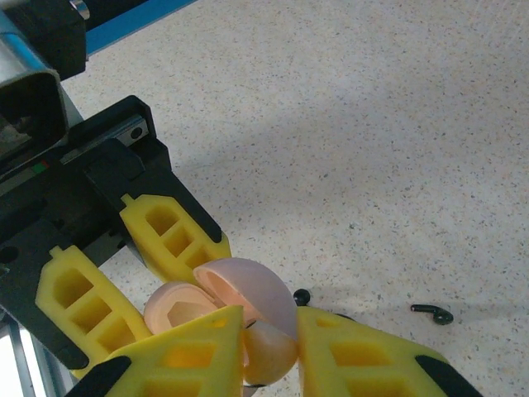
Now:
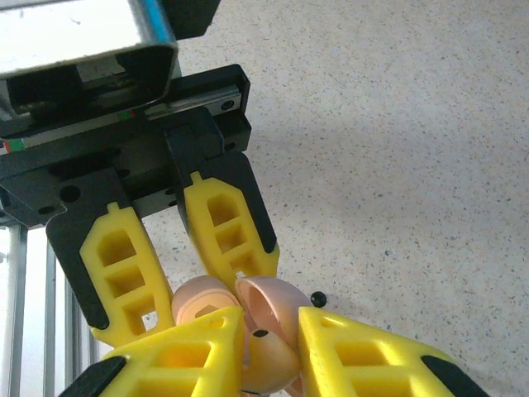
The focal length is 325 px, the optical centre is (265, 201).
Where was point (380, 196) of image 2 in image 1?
[326, 176]
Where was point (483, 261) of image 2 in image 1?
[443, 199]
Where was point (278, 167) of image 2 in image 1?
[220, 186]
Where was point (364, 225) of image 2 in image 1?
[320, 209]
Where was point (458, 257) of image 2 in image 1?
[419, 204]
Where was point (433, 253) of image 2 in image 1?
[395, 209]
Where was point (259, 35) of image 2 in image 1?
[164, 74]
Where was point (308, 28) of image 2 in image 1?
[207, 52]
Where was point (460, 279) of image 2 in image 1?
[429, 224]
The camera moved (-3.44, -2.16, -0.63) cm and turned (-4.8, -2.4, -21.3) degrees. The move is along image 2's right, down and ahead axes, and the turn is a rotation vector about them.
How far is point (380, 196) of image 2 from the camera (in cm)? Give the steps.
Same point in image 1: (326, 176)
Lens distortion: small
Without the rotation = (326, 176) rotated by (4.8, 2.4, 21.3) degrees = (350, 176)
Parallax in x = 350 - 380 = -30 px
Pixels from centre = 350 - 265 = 85 px
Depth = (focal length × move right - pixels from centre × move ahead) / parallax = (325 × (-3.44) - 85 × (-0.63)) / (-30) = (-1118 - (-53.55)) / (-30) = -1064.45 / (-30) = 35.5 cm
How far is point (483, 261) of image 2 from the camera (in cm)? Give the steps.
Same point in image 1: (443, 199)
Lens distortion: small
Without the rotation = (443, 199) rotated by (4.8, 2.4, 21.3) degrees = (453, 241)
Parallax in x = 453 - 483 = -30 px
Pixels from centre = 453 - 265 = 188 px
Depth = (focal length × move right - pixels from centre × move ahead) / parallax = (325 × (-3.44) - 188 × (-0.63)) / (-30) = (-1118 - (-118.44)) / (-30) = -999.56 / (-30) = 33.3 cm
